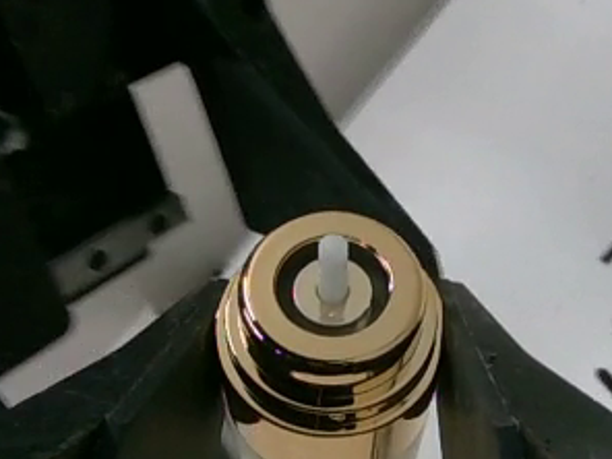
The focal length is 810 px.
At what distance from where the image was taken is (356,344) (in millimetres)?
113

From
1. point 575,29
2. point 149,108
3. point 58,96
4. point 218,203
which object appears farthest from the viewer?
point 218,203

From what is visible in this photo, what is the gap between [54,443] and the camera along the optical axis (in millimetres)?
77

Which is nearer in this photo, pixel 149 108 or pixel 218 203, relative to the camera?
pixel 149 108

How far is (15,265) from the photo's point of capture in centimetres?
20.1

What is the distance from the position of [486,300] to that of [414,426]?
19.39 inches

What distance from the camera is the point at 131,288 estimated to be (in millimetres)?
865

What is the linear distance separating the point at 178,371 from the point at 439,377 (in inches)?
1.65

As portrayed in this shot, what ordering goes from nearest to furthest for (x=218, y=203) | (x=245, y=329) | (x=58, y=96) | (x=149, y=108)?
(x=245, y=329)
(x=58, y=96)
(x=149, y=108)
(x=218, y=203)

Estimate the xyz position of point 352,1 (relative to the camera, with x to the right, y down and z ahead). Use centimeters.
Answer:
(4.9, -24.1, 84.6)

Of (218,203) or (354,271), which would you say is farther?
(218,203)

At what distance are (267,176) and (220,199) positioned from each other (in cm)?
66.1

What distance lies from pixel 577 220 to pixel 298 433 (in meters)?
0.509

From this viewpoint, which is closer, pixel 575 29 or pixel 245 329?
pixel 245 329

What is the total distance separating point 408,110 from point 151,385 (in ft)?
2.316

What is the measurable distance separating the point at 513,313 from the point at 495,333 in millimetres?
488

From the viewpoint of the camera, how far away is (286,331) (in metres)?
0.114

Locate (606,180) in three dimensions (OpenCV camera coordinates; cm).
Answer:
(22.3, -3.6, 58.6)

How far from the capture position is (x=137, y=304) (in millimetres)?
876

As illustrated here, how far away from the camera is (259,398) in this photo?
4.70 inches

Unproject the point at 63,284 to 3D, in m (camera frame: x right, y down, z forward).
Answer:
(-0.063, 0.014, 0.216)

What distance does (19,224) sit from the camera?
20.0cm

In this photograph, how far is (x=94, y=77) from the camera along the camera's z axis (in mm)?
205
